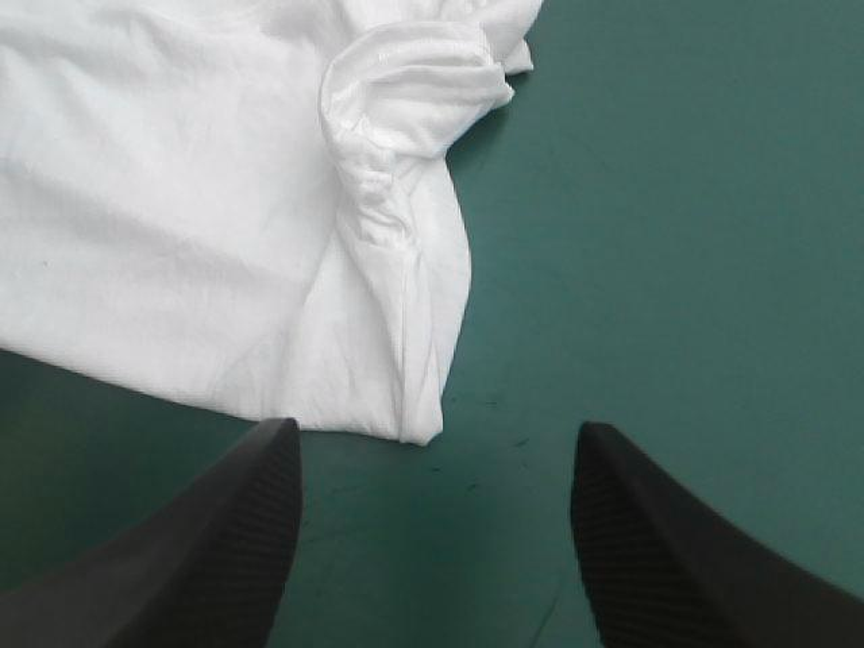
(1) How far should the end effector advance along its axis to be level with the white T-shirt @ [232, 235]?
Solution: The white T-shirt @ [232, 235] is 23.1 centimetres ahead.
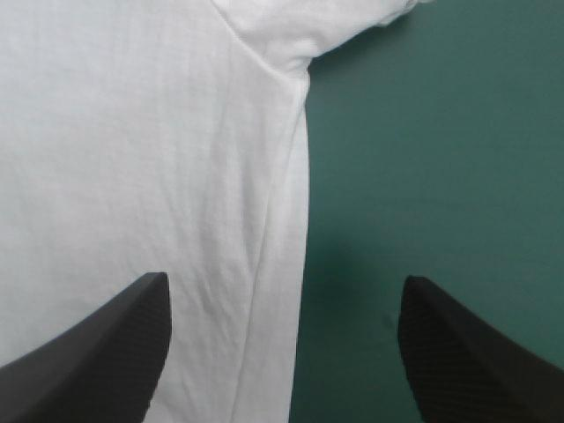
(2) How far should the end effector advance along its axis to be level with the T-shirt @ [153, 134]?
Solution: The T-shirt @ [153, 134] is 5.6 centimetres ahead.
